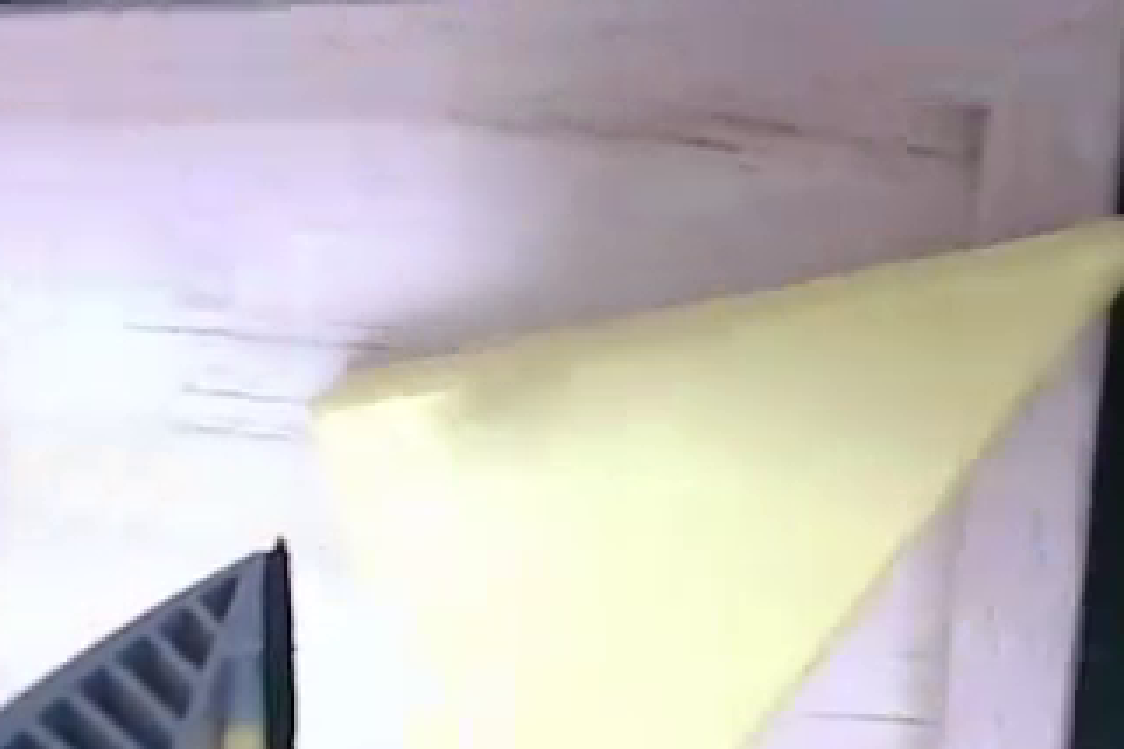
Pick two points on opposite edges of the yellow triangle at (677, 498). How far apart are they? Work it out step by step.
Actual size ≈ 3.9 cm
Edge pixels: (483, 343), (843, 632)
Apparent size = √((843 − 483)² + (632 − 343)²) = 462 px
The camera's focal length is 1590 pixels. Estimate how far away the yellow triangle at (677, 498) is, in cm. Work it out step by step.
Distance = focal length × actual size ÷ apparent size = 1590 × 3.9 ÷ 462 = 13.4 cm
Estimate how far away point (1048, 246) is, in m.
0.125
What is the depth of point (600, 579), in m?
0.141
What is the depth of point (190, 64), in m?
0.140
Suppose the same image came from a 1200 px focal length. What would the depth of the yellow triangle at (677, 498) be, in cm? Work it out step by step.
Distance = focal length × actual size ÷ apparent size = 1200 × 3.9 ÷ 462 = 10.1 cm
